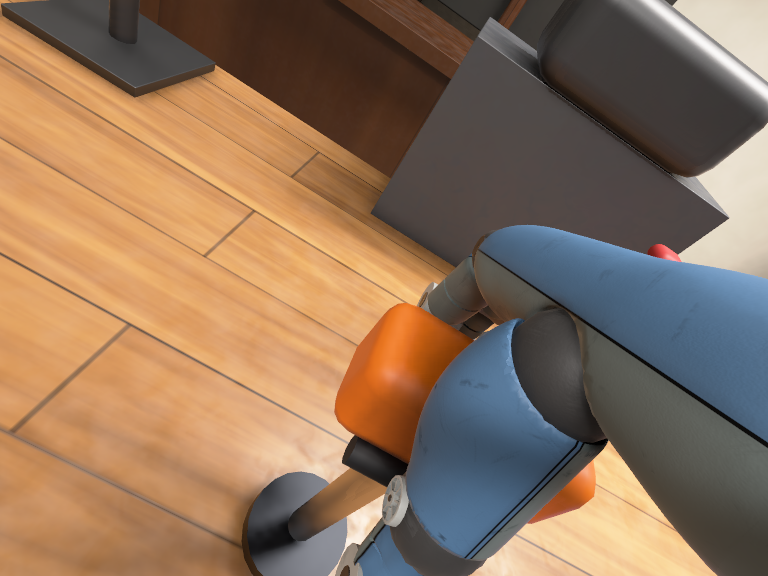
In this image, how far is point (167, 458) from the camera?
388 mm

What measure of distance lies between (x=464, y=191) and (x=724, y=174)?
2.84 metres

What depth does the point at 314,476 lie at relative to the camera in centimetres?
42.2

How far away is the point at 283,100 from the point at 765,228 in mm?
3232

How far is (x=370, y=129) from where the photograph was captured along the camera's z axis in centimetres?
178.3

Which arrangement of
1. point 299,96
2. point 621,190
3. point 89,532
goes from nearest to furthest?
point 89,532, point 621,190, point 299,96

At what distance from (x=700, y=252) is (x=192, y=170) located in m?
3.50

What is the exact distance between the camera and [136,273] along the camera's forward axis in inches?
19.42

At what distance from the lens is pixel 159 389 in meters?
0.42

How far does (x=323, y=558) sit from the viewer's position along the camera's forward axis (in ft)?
1.24

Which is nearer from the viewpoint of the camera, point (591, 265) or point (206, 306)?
point (591, 265)

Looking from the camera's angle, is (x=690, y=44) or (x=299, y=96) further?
(x=299, y=96)

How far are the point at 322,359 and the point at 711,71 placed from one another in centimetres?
63.8

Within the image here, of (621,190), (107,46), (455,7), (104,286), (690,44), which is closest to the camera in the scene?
(104,286)

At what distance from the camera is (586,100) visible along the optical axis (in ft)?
1.91

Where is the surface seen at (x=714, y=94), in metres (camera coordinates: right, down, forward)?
(0.441, -0.258, 0.533)

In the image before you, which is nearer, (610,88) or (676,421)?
(676,421)

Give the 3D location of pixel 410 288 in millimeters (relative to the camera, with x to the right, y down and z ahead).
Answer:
(48, 1, 729)

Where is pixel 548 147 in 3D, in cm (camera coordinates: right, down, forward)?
(26.9, -23.0, 65.4)

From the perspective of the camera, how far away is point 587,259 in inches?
4.64

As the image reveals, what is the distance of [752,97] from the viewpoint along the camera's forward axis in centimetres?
52.8

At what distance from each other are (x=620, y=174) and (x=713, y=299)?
680 mm

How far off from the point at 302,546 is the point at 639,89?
69.4cm
